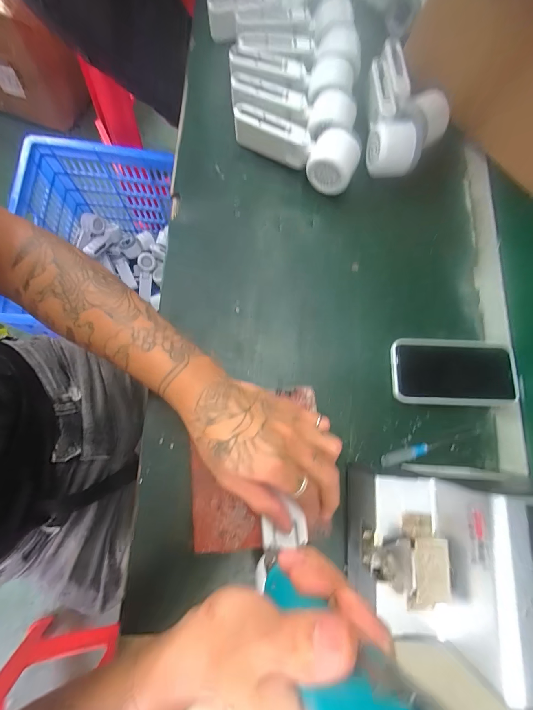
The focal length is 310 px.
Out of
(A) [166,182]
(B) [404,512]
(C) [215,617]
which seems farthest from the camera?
(A) [166,182]

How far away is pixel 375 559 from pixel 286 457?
0.127 metres

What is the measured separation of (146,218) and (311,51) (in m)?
0.765

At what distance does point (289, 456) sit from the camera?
0.798 ft

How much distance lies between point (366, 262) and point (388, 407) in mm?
185

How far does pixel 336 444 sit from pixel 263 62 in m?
0.485

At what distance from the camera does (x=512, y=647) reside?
20.9 centimetres

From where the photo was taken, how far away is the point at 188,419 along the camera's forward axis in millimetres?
267

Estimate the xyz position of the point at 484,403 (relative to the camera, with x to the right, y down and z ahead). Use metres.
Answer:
(0.255, 0.057, 0.368)

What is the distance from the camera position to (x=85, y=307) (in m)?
0.288

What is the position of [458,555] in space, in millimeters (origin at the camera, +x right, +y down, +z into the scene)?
(155, 162, 253)

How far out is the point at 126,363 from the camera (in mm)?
283

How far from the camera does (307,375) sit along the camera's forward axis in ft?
1.275

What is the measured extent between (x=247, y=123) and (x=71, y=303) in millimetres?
305

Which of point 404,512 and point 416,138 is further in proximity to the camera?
point 416,138

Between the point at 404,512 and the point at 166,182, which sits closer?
the point at 404,512

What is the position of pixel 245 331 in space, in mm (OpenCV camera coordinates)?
(-26, -29, 383)

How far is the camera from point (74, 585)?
1.379 ft

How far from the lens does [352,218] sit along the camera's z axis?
0.408 meters

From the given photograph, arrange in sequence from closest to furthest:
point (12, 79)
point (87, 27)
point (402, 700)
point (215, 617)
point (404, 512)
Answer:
point (402, 700), point (215, 617), point (404, 512), point (87, 27), point (12, 79)

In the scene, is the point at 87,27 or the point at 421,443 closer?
the point at 421,443

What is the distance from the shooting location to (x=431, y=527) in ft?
0.875

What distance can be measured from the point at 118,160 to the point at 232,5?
507mm
